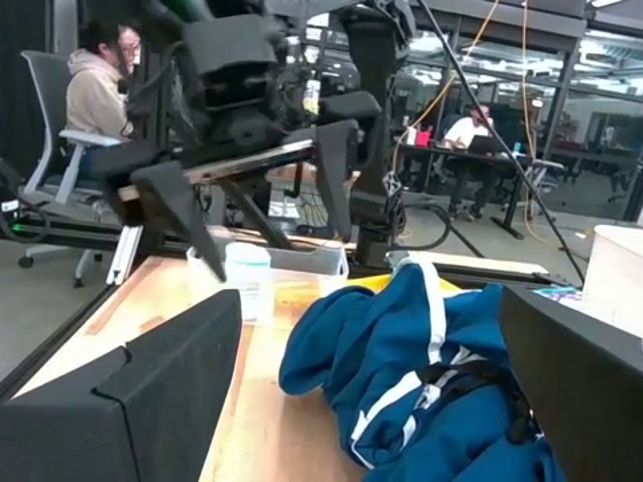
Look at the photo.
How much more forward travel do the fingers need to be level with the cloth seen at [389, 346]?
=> Around 183 millimeters to go.
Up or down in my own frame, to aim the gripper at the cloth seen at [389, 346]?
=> Shift down.
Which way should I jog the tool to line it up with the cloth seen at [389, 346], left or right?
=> Hmm, right.
